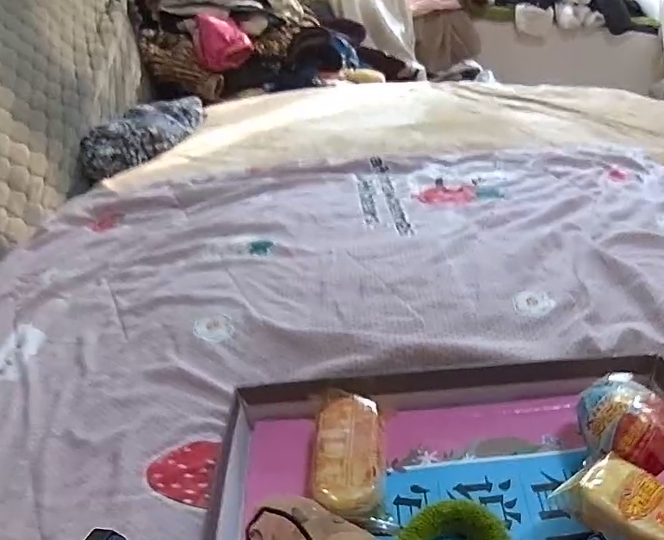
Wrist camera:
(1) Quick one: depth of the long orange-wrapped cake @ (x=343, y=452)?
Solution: 0.292 metres.
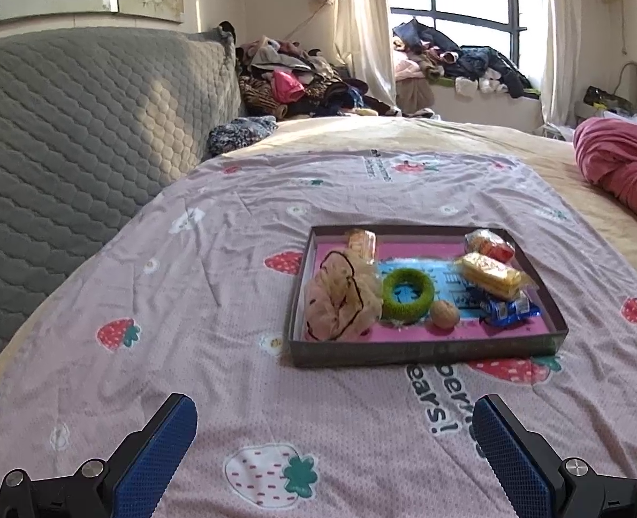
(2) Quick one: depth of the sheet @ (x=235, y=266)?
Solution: 0.473 metres.
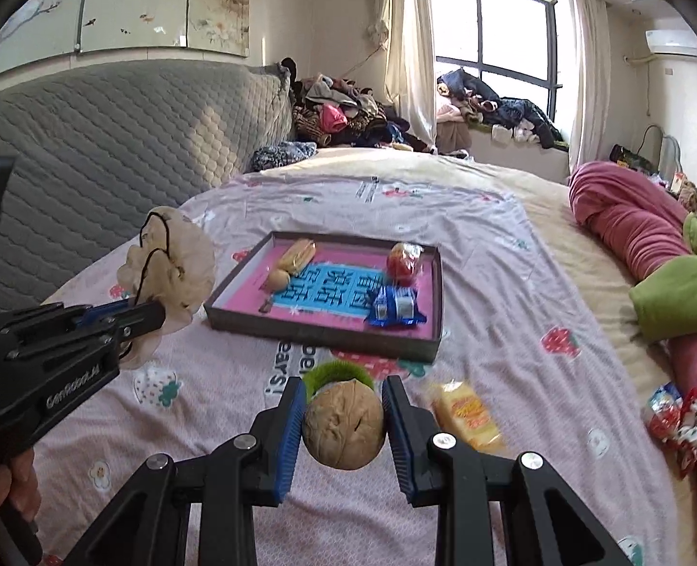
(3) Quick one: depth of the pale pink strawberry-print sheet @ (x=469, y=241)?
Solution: 0.551 metres.
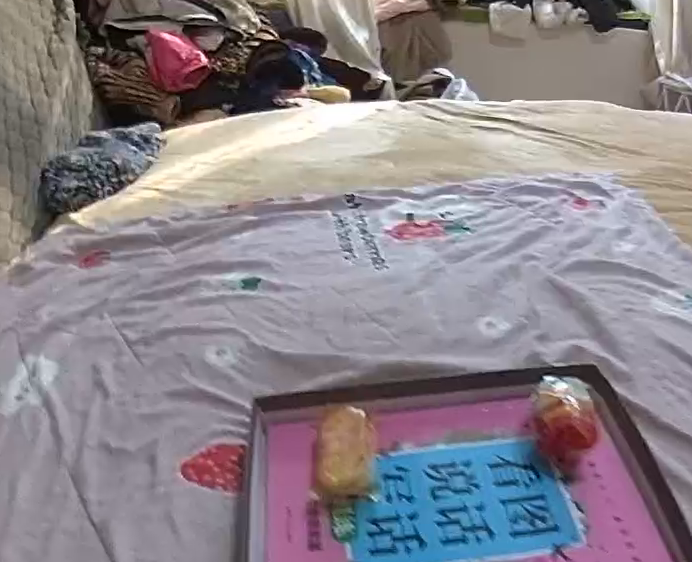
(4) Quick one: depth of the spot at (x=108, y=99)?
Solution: 1.652 metres.
